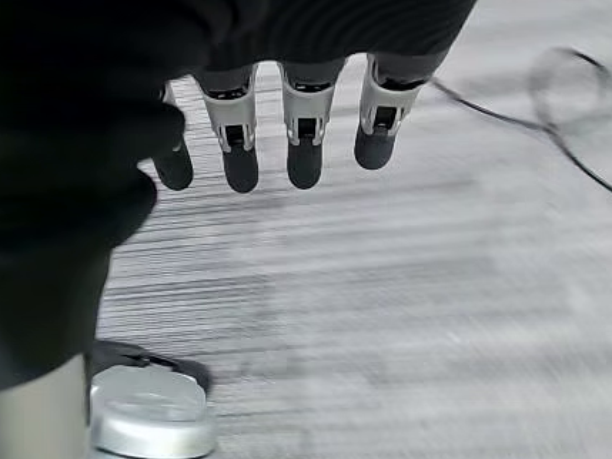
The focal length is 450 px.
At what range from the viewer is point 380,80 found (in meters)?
0.13

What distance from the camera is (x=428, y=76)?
0.406ft

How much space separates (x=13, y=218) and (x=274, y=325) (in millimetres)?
574

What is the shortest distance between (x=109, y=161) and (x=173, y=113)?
0.046 ft

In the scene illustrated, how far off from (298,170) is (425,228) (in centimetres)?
45.0

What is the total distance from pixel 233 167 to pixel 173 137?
173 mm

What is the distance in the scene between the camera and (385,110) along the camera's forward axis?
15.2cm

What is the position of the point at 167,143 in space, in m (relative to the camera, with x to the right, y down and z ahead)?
(-0.020, -0.013, 0.064)

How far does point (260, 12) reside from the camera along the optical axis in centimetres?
6.9

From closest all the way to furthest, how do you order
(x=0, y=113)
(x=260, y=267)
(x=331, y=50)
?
(x=0, y=113), (x=331, y=50), (x=260, y=267)

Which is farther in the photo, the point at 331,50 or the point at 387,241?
the point at 387,241

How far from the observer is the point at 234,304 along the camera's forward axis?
0.61 metres

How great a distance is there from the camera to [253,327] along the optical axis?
0.60 m

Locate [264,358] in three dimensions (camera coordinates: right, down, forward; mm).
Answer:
(-56, 173, 600)

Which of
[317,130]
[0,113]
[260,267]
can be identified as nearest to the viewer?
[0,113]

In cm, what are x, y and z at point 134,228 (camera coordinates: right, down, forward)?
(-2.5, 0.0, 6.5)

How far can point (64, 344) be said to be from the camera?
62 millimetres

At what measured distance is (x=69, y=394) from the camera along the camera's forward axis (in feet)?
0.23

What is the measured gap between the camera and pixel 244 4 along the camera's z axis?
2.53 inches

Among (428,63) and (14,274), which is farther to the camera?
(428,63)

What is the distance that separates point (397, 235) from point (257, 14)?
58.1cm

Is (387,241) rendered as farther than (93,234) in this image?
Yes
